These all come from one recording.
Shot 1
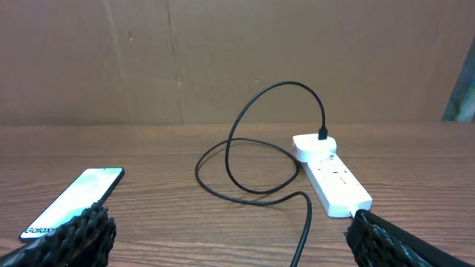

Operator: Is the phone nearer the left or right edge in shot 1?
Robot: Left.
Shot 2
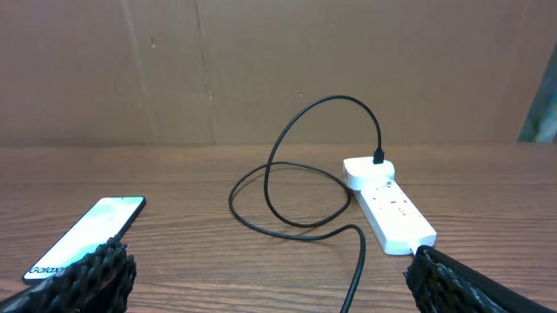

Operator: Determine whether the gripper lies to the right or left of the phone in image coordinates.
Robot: Right.
